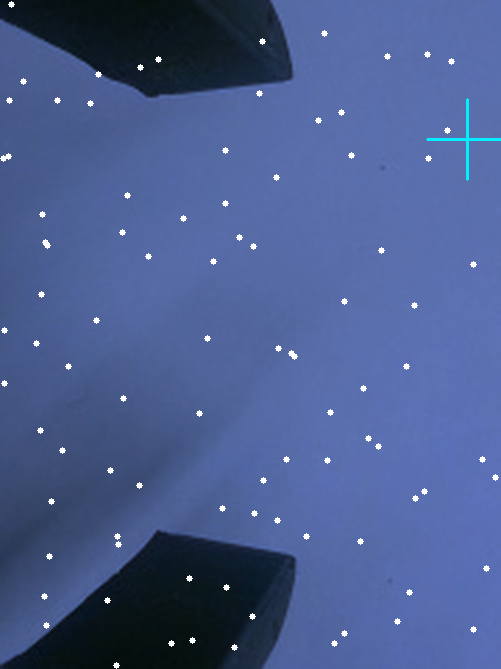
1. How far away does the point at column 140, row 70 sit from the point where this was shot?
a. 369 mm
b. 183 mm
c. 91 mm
c
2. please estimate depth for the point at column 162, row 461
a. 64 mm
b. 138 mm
b
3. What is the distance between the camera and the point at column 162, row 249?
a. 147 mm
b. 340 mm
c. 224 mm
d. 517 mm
a
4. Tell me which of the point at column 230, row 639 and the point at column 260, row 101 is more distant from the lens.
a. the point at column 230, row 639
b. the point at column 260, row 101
b
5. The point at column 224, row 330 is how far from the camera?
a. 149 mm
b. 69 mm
a
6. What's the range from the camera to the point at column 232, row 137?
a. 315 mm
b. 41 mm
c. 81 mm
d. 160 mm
d
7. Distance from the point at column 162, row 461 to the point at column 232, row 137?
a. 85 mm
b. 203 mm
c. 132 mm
a
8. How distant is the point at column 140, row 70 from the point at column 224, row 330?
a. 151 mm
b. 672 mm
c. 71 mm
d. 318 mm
c
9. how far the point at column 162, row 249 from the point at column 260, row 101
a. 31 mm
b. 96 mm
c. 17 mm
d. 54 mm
d
